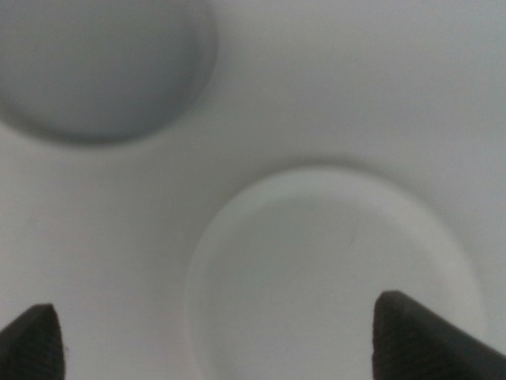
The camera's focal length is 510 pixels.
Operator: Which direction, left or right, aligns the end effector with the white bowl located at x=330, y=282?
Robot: Right.
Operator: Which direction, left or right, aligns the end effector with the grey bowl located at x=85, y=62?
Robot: Left.
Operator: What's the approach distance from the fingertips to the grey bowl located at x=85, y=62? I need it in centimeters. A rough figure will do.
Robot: 30 cm.
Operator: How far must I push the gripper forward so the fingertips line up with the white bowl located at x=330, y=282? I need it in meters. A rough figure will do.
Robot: 0.20 m.
